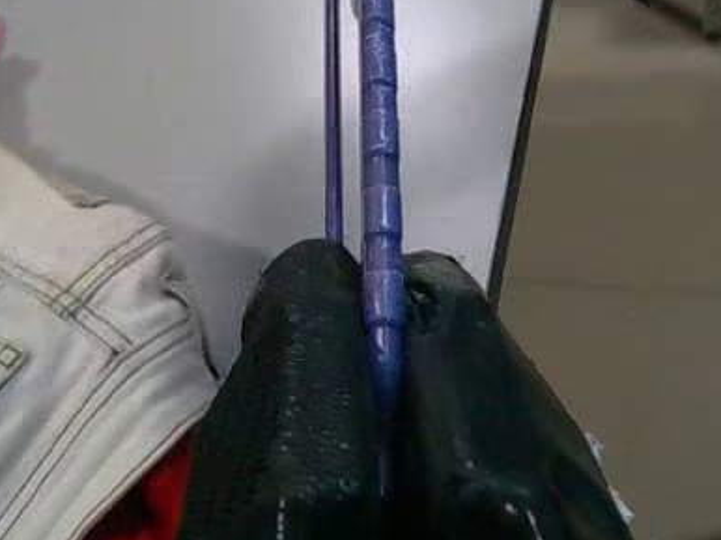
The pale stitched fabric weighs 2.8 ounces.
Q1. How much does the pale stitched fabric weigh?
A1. 2.8 ounces

Q2. How far from the camera would you say the blue bar at pixel (x=380, y=51) is?
A2. about 92 mm

Q3. how far is it pixel (x=413, y=395) to the blue bar at pixel (x=380, y=51)
A3. about 45 mm

Q4. When you look at this photo, can you tell me which of the two, pixel (x=413, y=395) or pixel (x=165, y=101), is positioned farther away from the camera that took it?
A4. pixel (x=165, y=101)

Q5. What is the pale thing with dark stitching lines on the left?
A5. It looks like a piece of denim-like fabric, perhaps a garment.

Q6. whats closer to the camera pixel (x=157, y=370) or pixel (x=378, y=348)
A6. pixel (x=378, y=348)

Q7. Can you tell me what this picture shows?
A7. A close-up view shows two dark, shiny gripper fingers by a ridged bluish-purple rod, with pale stitched fabric on the left and a light surface behind.

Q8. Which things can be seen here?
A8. Dark gripper fingers, bluish-purple rods, pale stitched fabric, something red, a light surface, a brownish floor

